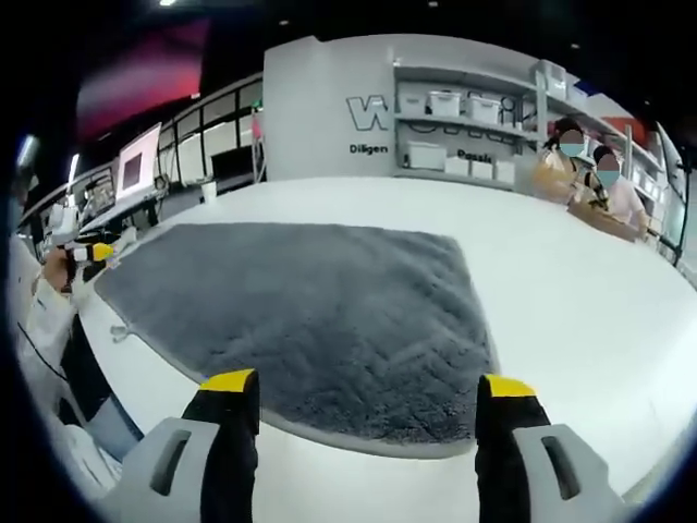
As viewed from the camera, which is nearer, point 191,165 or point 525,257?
point 525,257

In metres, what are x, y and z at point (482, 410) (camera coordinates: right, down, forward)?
(0.054, 0.062, 0.078)

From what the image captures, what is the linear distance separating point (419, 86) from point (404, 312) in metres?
2.845

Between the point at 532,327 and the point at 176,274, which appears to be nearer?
the point at 532,327

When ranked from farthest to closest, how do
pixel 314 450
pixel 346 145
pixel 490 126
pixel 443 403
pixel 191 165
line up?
pixel 191 165 > pixel 346 145 > pixel 490 126 > pixel 443 403 > pixel 314 450

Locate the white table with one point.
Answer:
(566, 282)

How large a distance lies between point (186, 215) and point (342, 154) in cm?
234.5

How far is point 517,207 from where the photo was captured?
2.075 feet

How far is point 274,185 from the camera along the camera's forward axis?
1.030 meters

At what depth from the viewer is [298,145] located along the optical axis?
262.2 cm

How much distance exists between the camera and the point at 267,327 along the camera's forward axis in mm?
182

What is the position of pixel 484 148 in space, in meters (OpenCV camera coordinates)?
(1.465, -1.453, 2.171)

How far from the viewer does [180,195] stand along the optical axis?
182.4cm

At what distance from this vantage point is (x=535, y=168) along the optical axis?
98.9cm

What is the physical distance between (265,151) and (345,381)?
10.261 ft

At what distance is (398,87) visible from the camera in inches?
79.23

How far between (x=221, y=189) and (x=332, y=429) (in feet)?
9.460

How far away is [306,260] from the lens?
289 millimetres
